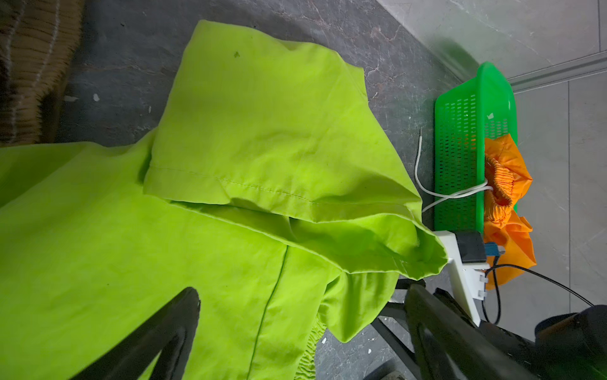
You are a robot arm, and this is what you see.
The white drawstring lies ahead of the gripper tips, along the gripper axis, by 27.2 cm.
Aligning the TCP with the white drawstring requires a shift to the right.
